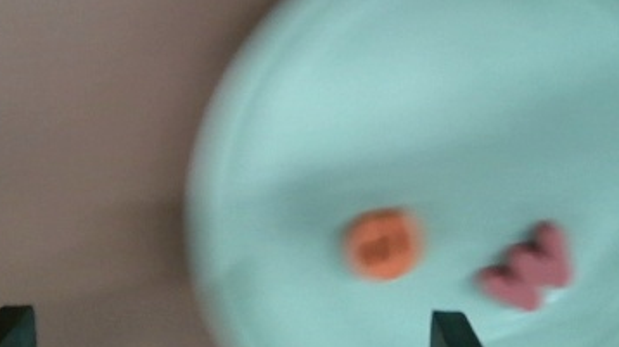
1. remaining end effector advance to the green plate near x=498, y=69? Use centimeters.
about 7.3 centimetres
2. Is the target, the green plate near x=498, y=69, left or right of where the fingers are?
right
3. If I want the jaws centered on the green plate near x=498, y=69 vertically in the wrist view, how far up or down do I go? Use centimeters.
up by 5.6 centimetres
